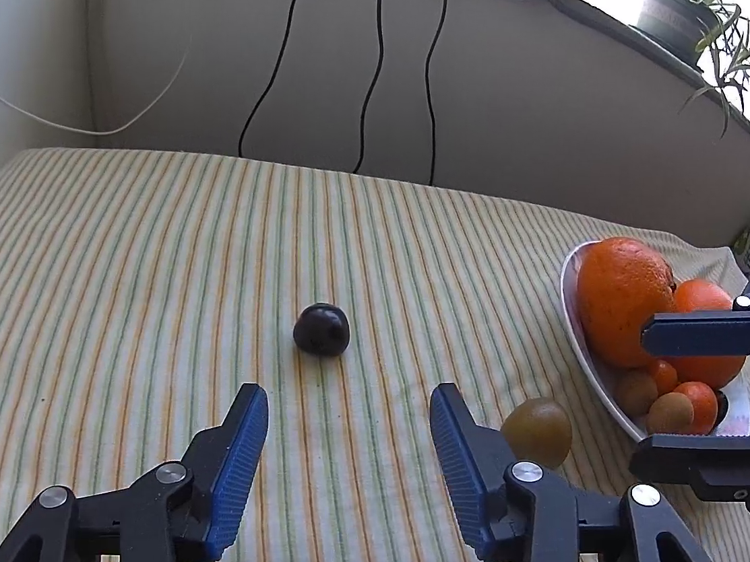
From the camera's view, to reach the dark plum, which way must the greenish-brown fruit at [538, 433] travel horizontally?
left
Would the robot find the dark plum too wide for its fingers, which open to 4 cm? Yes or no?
No
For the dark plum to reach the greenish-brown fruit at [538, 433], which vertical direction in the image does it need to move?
down
